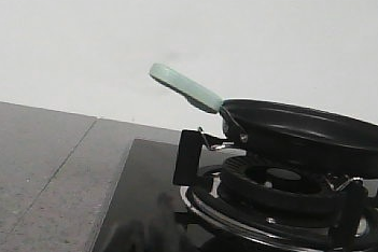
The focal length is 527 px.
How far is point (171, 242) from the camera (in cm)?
10.9
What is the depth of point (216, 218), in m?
0.422
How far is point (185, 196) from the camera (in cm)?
46.0
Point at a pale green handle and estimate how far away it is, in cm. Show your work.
Location: (184, 87)
Opposite edges: (150, 67), (219, 108)
Span in pixels = sqrt((219 - 150)**2 + (108 - 67)**2) = 80 px
True span ~ 6.3 cm
Distance from the camera = focal length * true span / span in pixels = 527 * 6.3 / 80 = 41.5 cm
